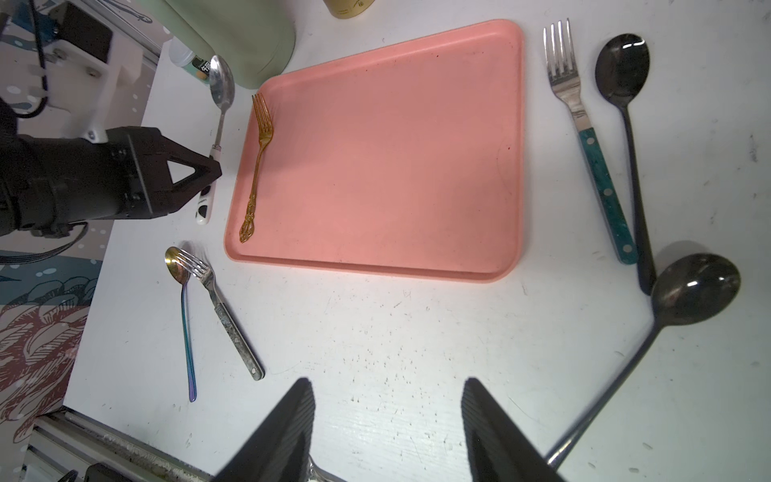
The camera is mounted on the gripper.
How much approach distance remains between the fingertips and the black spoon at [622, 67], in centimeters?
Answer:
approx. 21.4 centimeters
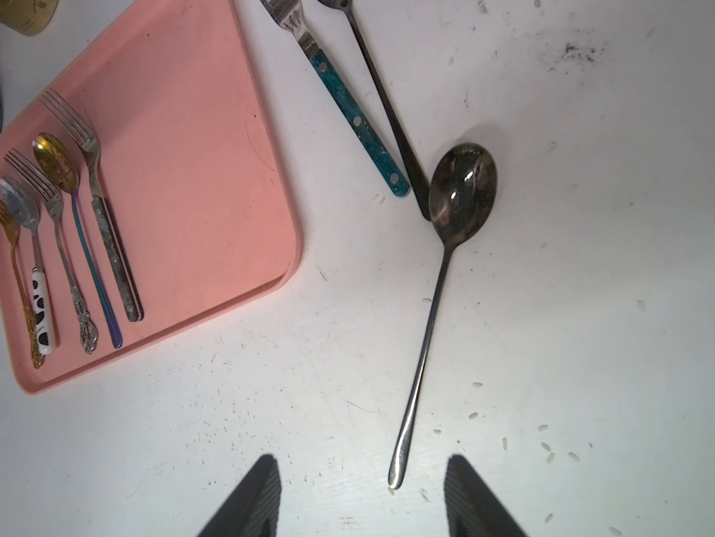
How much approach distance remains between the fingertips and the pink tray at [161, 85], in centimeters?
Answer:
approx. 27.1 centimeters
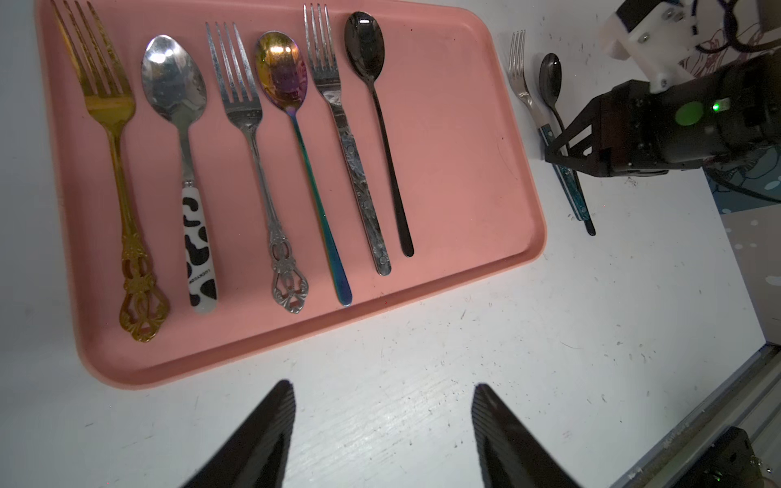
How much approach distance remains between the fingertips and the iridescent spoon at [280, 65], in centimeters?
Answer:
approx. 19.1 centimeters
